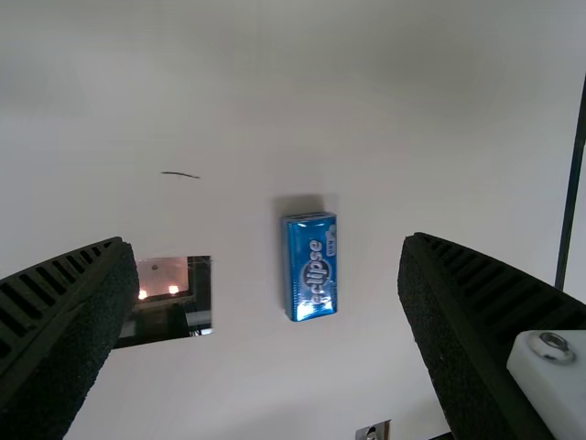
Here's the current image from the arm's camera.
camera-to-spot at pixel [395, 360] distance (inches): 13.0
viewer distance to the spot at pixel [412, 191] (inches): 11.9
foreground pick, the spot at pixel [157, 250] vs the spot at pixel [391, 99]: spot at pixel [157, 250]
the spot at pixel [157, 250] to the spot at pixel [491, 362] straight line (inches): 8.2
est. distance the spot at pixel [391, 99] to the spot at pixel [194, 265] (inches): 7.6
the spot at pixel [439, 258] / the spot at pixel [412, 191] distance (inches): 8.5
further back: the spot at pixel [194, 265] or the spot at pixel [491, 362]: spot at pixel [194, 265]
